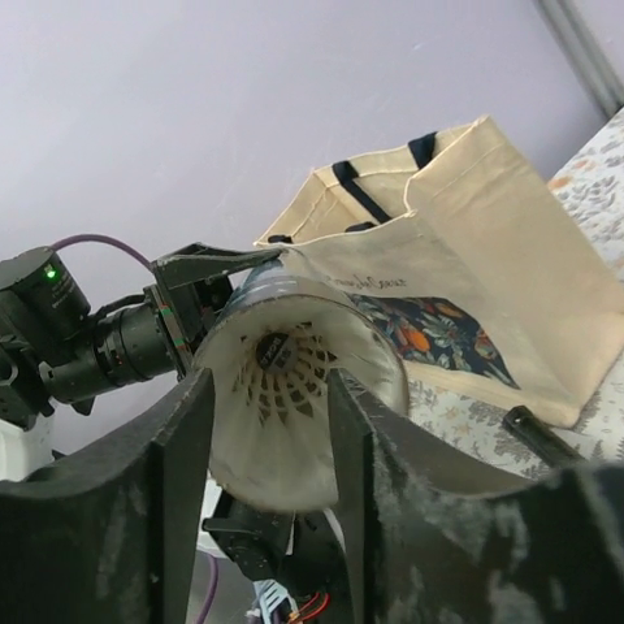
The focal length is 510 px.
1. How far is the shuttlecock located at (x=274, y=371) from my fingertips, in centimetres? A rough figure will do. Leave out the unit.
3
